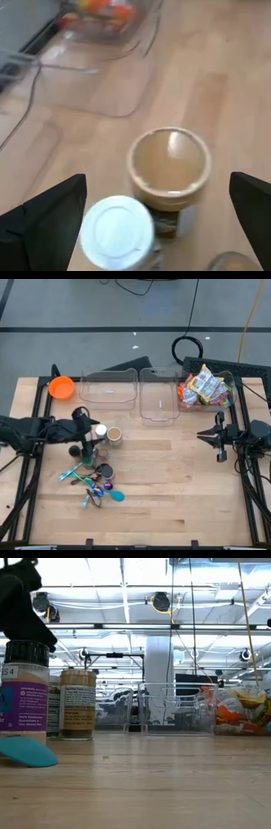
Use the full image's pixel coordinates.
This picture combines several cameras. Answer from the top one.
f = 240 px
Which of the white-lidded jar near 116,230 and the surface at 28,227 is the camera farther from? The white-lidded jar near 116,230.
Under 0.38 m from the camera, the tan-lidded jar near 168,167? Yep.
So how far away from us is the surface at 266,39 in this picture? 0.423 m.
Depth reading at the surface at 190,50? 0.423 m.
